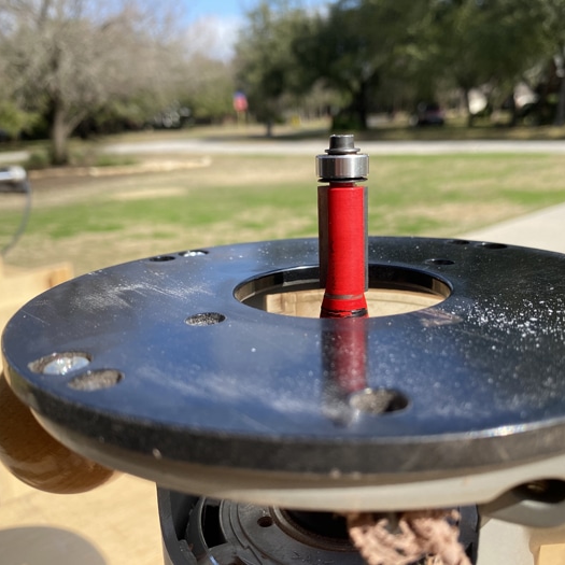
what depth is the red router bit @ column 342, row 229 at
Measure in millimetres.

It's roughly 214 millimetres from the lens.

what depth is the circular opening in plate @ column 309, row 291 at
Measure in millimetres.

It's roughly 269 millimetres from the lens.

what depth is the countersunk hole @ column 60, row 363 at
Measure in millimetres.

It's roughly 188 millimetres from the lens.

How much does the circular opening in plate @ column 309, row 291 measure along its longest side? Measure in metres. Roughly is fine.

It comes to about 0.06 metres.

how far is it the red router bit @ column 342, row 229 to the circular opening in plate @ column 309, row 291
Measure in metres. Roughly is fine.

0.06 metres

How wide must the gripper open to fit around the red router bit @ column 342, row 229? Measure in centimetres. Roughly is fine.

That'd be about 1 centimetre.

